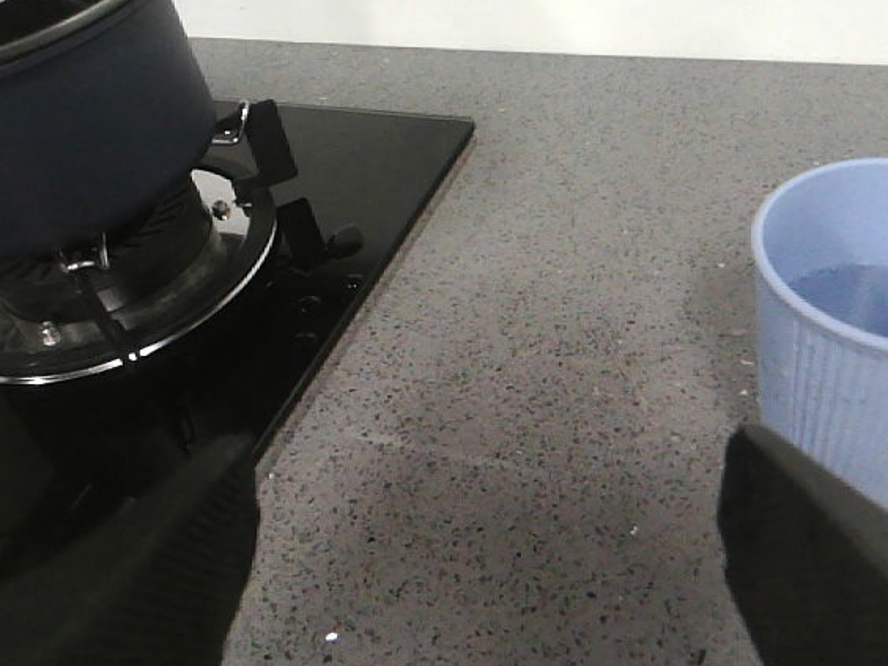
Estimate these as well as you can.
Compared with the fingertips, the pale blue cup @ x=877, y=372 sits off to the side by 9.5 centimeters to the right.
